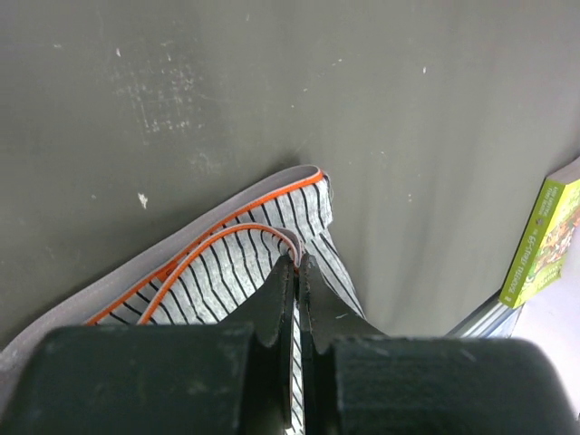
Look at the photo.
how far away is the spot at (x=86, y=172) from the camera in this shot
Give it in cm. Roughly is fine. Reply in plain English.
The camera is 12 cm from the spot at (x=86, y=172).
How far is the spot at (x=438, y=179) from me, looking through this camera, in cm? Roughly is fine. Reply in plain English.
It's about 26 cm away.
Let me know the depth of the spot at (x=322, y=14). Give it in cm. Roughly is fine. Reply in plain English.
Maybe 15 cm.
The spot at (x=70, y=273) nearer to the lens than the spot at (x=478, y=93)? (Y/N)
Y
Judging from the image, how far is the spot at (x=478, y=93) from the spot at (x=562, y=130), in cm? Roughly is fine. Reply in plain English.
Around 22 cm.
Estimate, in the real 3D scene, the distance from the spot at (x=70, y=273) to the spot at (x=415, y=327). Give it in cm. Roughly is fine. Reply in plain English.
Close to 33 cm.
What is the true 3D distance from the spot at (x=438, y=179) to the spot at (x=86, y=172), in cm? Roughly is fine. Reply in plain English.
Approximately 23 cm.
Find the depth of the spot at (x=415, y=327). Give it in cm. Roughly is fine. Reply in plain English.
Depth: 37 cm.
